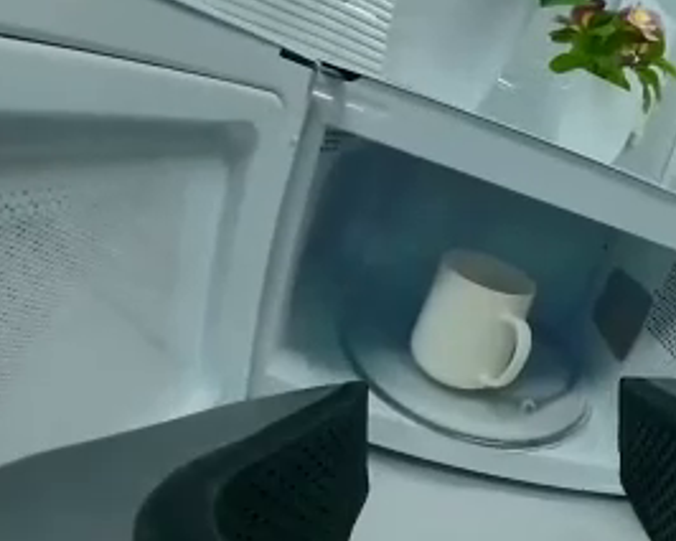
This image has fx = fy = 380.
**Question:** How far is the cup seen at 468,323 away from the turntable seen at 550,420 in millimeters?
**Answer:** 111 mm

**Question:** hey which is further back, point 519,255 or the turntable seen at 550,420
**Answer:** point 519,255

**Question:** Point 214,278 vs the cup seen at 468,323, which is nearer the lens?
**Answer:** point 214,278

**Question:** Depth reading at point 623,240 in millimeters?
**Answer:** 334 mm

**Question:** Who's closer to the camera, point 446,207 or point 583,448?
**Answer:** point 583,448

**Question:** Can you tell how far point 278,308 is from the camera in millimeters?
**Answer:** 268 mm

